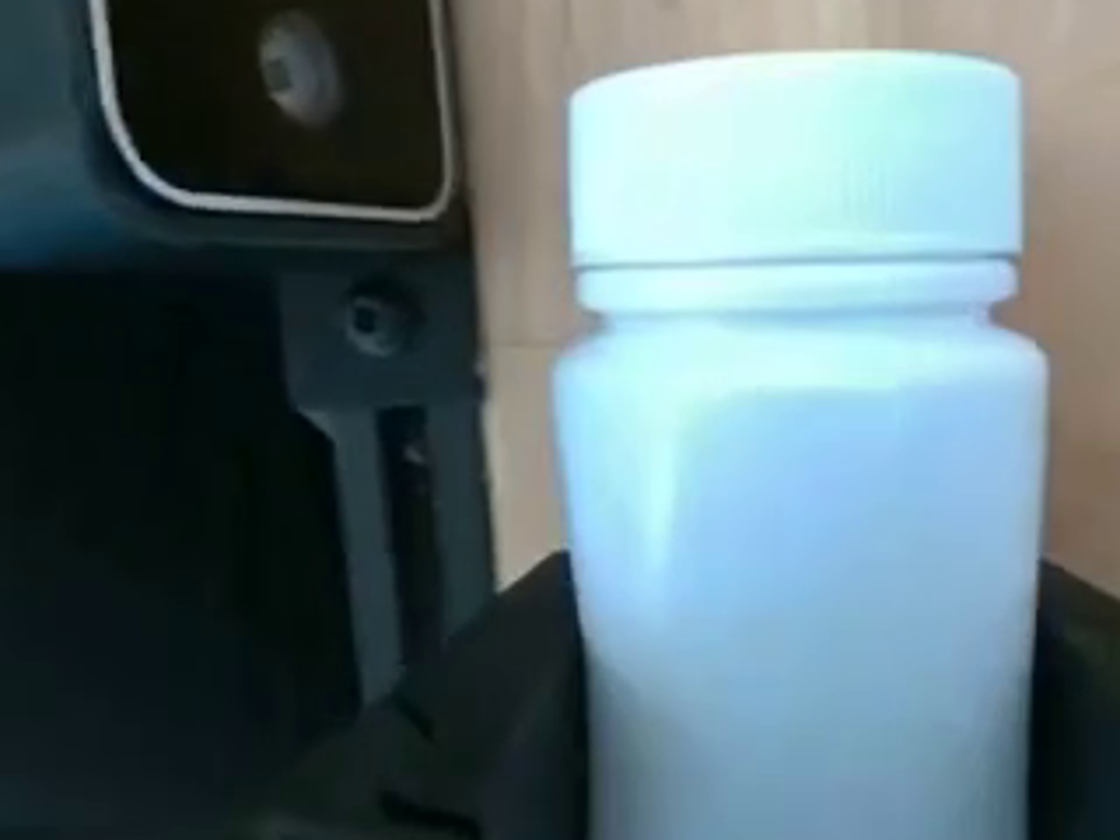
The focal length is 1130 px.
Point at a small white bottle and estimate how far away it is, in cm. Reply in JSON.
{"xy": [803, 540], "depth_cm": 7.7}
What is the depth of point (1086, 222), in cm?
10.1
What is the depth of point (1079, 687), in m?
0.081
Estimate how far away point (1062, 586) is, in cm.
9.6
